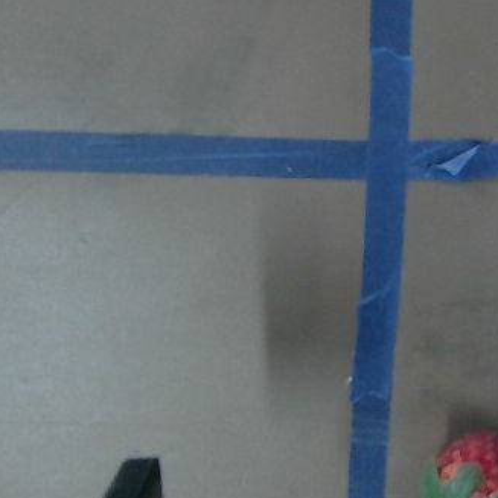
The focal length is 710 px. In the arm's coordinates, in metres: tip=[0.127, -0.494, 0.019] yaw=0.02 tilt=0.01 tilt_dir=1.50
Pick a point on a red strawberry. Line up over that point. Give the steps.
Red strawberry: pixel (495, 489)
Spot straight below the gripper: (360, 429)
Offset right in the picture ≈ 0.029 m
Offset up in the picture ≈ -0.005 m
Picture right, in the arm's axes = (cos(yaw), sin(yaw)) = (cos(0.02), sin(0.02)) = (1.000, 0.020)
Picture up, in the arm's axes = (-sin(yaw), cos(yaw)) = (-0.020, 1.000)
Move = offset right × picture right + offset up × picture up = 0.029 × (1.000, 0.020) + (-0.005) × (-0.020, 1.000) = (0.029, -0.004) m
Goal = tip + move = (0.127, -0.494) + (0.029, -0.004) = (0.156, -0.498) m
Distance to move = √(0.029² + (-0.004)²) = 0.029 m
Lined up to begin with (within 0.02 m)? 0.029 ≥ 0.02, so no
